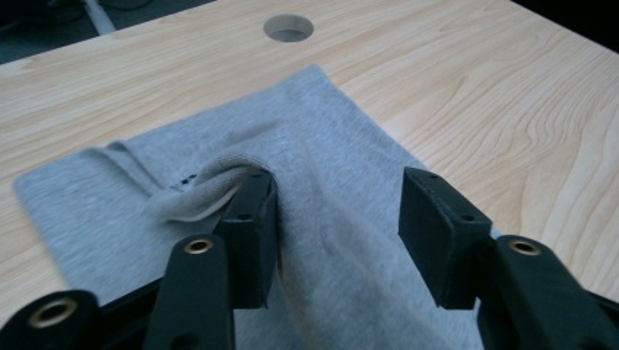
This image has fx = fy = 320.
How far is the spot at pixel x=113, y=248 from the spot at pixel x=371, y=82? (in cm) Leave out the unit. 23
How far is the spot at pixel x=324, y=184 from the spot at pixel x=391, y=29? (in cm) Leave out the unit. 21
How far is the spot at pixel x=524, y=127 from the spot at pixel x=354, y=115? (in cm) Leave out the unit. 14
Between the spot at pixel x=113, y=248 and the spot at pixel x=397, y=79, how much farther out is the latter? (in cm) Leave out the unit. 10
